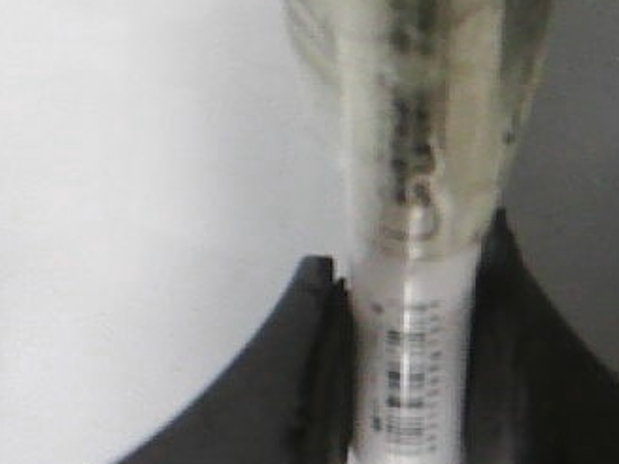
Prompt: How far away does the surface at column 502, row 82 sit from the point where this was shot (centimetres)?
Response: The depth is 9.2 centimetres.

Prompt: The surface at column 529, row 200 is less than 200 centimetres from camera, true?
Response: Yes.

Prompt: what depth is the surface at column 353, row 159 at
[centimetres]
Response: Depth: 9.9 centimetres.

